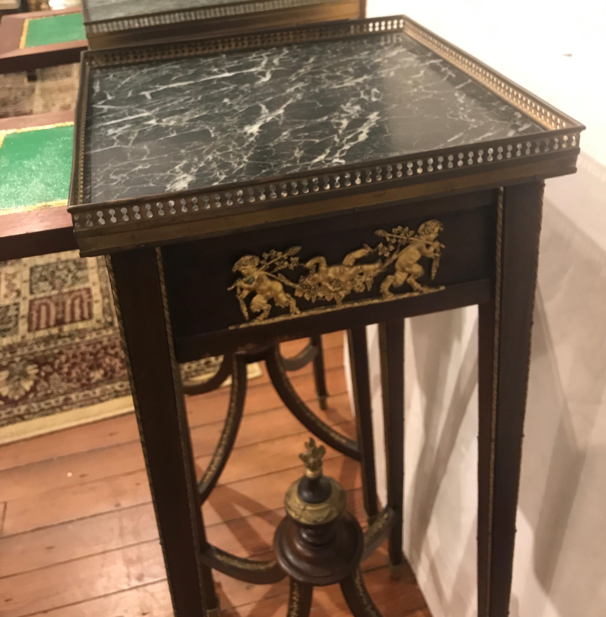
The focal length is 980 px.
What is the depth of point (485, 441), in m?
0.993
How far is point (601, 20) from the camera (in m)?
0.835
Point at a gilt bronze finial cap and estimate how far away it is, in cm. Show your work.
Pixel: (315, 491)
Endpoints: (312, 437), (315, 524)
Apparent span = √((315 - 312)² + (524 - 437)²) = 87 px
Physical span ≈ 9.6 cm
Distance = focal length × physical span / apparent span = 980 × 9.6 / 87 = 108.1 cm
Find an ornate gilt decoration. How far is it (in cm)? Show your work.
Pixel: (339, 274)
Endpoints: (227, 288), (440, 252)
Apparent span = √((440 - 227)² + (288 - 252)²) = 216 px
Physical span ≈ 19.0 cm
Distance = focal length × physical span / apparent span = 980 × 19.0 / 216 = 86.2 cm
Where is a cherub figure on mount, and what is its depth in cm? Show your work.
Pixel: (411, 256)
Endpoints: (387, 299), (432, 218)
Apparent span = √((432 - 387)² + (299 - 218)²) = 93 px
Physical span ≈ 8.2 cm
Distance = focal length × physical span / apparent span = 980 × 8.2 / 93 = 86.4 cm
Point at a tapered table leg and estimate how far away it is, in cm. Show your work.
Pixel: (394, 426)
Endpoints: (392, 321), (395, 572)
Apparent span = √((395 - 392)² + (572 - 321)²) = 251 px
Physical span ≈ 34.5 cm
Distance = focal length × physical span / apparent span = 980 × 34.5 / 251 = 134.7 cm
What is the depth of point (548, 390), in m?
1.000
